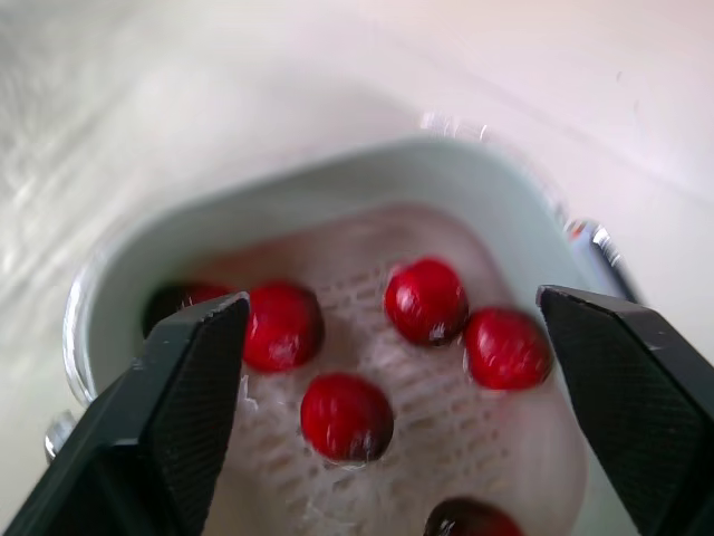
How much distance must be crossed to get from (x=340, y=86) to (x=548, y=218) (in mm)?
146

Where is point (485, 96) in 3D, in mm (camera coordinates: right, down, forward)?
(71, -98, 245)

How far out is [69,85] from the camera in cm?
21.6

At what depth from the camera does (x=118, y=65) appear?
0.223 m

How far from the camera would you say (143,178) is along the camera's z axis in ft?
0.673

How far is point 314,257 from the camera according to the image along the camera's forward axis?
17.6 centimetres

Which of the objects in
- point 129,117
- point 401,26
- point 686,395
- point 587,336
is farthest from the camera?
point 401,26

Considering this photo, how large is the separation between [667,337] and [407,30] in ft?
0.790

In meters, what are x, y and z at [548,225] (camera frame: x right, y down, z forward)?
(0.059, -0.014, 0.137)

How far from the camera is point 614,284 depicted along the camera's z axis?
13.1cm

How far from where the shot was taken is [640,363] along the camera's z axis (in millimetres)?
67

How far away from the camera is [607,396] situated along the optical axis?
3.04 inches

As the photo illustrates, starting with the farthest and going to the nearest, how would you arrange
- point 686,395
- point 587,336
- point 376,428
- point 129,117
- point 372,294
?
point 129,117 > point 372,294 > point 376,428 > point 587,336 > point 686,395

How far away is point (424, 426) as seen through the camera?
0.550 feet

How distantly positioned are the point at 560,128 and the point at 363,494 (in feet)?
0.698

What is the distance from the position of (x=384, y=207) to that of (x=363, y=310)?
0.042 m

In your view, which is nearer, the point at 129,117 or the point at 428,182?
the point at 428,182

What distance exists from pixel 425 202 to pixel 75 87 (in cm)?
18.7

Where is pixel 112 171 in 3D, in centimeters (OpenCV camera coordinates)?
(-11.7, -4.7, 20.4)

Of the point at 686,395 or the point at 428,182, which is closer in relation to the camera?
the point at 686,395

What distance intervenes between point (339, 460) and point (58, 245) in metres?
0.153

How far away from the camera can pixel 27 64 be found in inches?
8.55

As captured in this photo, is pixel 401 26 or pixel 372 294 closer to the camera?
pixel 372 294
